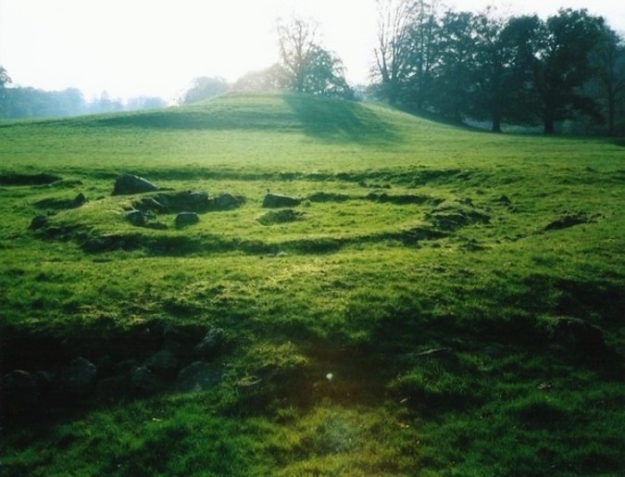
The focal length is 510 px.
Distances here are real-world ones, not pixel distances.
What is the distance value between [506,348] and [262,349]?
21.4 feet

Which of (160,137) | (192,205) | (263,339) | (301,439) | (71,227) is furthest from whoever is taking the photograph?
(160,137)

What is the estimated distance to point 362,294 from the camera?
15625 mm

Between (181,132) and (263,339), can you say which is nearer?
(263,339)

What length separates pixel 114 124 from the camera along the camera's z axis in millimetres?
69938

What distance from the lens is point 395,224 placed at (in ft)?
80.6

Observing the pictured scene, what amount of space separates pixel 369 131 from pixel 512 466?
6240 cm

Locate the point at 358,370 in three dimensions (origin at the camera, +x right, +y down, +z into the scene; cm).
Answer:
(116, 329, 1266)

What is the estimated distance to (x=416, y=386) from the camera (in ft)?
39.1

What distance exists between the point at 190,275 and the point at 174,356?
13.9 ft

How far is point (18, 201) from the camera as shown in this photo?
29.7m

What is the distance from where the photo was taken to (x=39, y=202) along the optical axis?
29250 millimetres

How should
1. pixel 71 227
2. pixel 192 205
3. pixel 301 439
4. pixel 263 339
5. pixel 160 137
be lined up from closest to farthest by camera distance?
pixel 301 439, pixel 263 339, pixel 71 227, pixel 192 205, pixel 160 137

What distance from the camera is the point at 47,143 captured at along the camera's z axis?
5534 centimetres

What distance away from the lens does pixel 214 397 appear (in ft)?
38.7

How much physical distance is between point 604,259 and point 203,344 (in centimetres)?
1450

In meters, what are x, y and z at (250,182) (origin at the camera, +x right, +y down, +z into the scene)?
(-4.53, -4.12, 36.91)

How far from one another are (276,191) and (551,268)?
19.6 meters

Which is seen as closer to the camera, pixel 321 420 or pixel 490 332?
pixel 321 420

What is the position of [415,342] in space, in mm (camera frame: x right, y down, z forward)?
(2769, 2794, 13617)

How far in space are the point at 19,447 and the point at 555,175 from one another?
111ft

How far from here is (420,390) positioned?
39.0 ft

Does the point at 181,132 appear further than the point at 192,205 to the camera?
Yes
